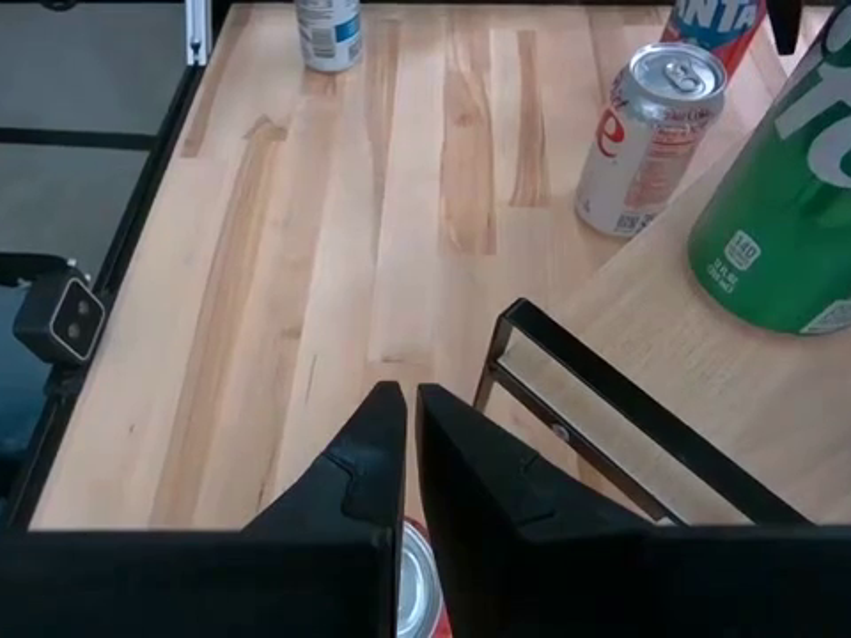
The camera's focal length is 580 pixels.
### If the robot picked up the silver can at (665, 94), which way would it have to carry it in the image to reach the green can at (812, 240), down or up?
down

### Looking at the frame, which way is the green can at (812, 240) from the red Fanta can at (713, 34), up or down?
down

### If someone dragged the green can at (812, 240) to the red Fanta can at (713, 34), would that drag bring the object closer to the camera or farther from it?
farther

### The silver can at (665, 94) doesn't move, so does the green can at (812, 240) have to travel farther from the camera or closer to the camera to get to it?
farther

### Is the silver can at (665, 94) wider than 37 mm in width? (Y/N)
Y

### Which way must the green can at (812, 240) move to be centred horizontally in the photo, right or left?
left

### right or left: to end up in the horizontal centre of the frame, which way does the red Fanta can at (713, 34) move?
left

